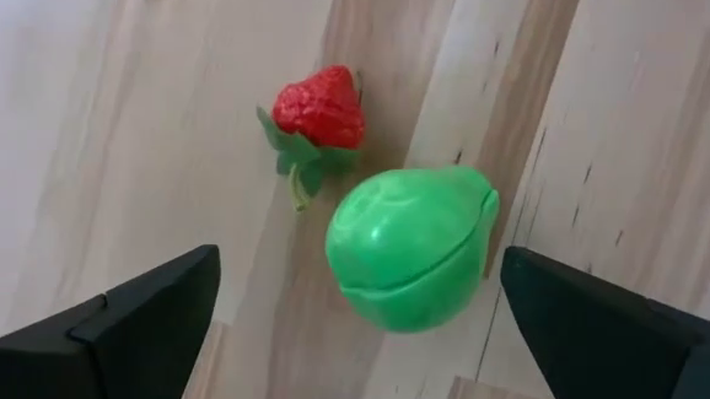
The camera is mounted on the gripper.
Query: How big is the sideways gap from the hand to the green toy pear, and which way? (Unit: centimeters) Return JSON. Positive means right.
Result: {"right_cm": 1.2}
Query: Exercise: find the lateral displacement from the fingertips to the red strawberry. (Unit: centimeters) Return JSON. Use signs: + is right.
Result: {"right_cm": -1.6}
Query: Along the tool's pointing axis, how far past the tip is the red strawberry? (Unit: centimeters) Return JSON.
Result: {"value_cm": 3.1}
Query: Find the depth of the green toy pear. (Unit: centimeters) Return JSON.
Result: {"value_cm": 10.9}
